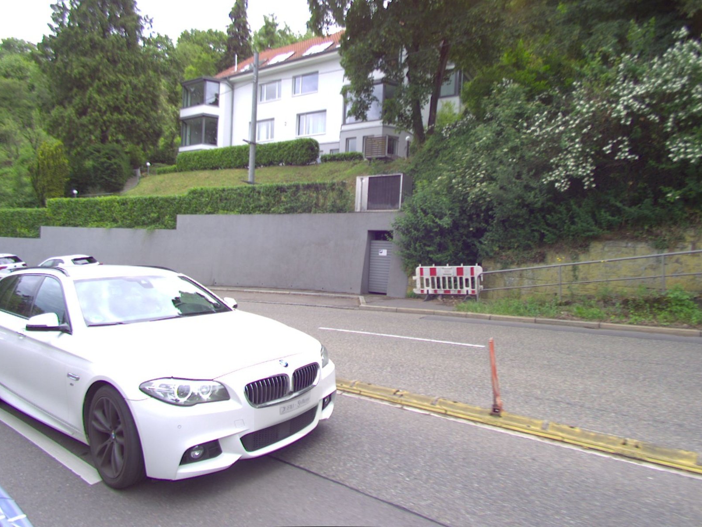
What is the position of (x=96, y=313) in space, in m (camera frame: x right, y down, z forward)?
(-3.18, 0.60, 5.31)

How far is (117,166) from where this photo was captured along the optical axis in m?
32.3

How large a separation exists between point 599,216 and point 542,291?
2.35 meters

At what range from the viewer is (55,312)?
497 cm

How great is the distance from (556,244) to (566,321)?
3.45 meters

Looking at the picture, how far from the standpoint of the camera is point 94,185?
127ft

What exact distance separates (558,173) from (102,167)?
31.8m

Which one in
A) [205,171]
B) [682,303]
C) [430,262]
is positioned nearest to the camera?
[682,303]

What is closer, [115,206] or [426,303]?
[426,303]

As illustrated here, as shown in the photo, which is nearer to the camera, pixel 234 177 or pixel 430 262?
pixel 430 262

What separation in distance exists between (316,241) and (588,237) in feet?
29.7

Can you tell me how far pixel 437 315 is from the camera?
11074mm

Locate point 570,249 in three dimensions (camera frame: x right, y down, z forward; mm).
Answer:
(5831, -368, 11987)

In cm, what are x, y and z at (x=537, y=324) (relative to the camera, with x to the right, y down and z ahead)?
(395, 127, 953)

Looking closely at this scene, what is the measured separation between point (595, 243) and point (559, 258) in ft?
3.01

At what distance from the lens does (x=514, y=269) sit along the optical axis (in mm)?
12736

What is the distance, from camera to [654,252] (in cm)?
1081

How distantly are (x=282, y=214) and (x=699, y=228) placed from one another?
13268 millimetres

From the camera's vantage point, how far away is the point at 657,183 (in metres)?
11.2

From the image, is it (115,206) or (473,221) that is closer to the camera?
(473,221)

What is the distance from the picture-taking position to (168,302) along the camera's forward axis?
207 inches

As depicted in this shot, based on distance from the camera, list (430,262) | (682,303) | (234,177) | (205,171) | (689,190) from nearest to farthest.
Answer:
(682,303), (689,190), (430,262), (234,177), (205,171)

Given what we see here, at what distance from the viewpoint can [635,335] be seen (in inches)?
322
